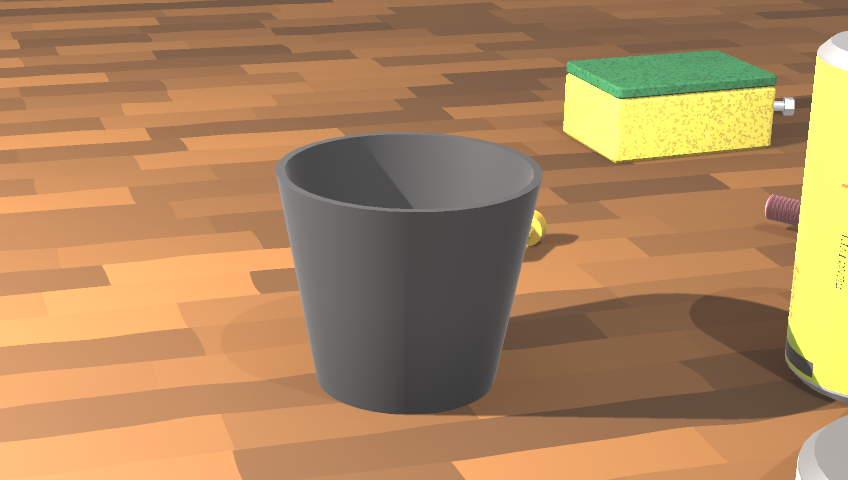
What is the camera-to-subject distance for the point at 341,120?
880 millimetres

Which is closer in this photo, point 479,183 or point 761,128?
point 479,183

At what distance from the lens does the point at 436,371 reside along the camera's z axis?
0.53 m

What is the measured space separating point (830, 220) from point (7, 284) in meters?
0.33

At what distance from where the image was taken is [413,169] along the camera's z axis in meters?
0.58

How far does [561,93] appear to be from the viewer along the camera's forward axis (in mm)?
946

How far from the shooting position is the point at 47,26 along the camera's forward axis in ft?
3.58

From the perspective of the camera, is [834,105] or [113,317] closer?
[834,105]

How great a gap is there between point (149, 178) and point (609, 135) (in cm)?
23.5

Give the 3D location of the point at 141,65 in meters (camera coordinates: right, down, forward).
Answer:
(-0.178, -0.110, 0.991)

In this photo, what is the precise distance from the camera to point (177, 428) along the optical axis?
0.52 meters

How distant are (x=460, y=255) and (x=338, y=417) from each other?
0.07 metres

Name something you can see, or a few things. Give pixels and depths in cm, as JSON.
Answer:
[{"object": "sponge", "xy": [668, 105], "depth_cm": 81.2}]

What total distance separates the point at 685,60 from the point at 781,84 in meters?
0.14

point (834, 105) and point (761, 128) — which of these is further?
point (761, 128)

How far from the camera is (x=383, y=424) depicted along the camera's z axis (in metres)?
0.53

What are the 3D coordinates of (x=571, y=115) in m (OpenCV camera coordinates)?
(0.080, -0.067, 0.851)

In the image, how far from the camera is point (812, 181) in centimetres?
54.1
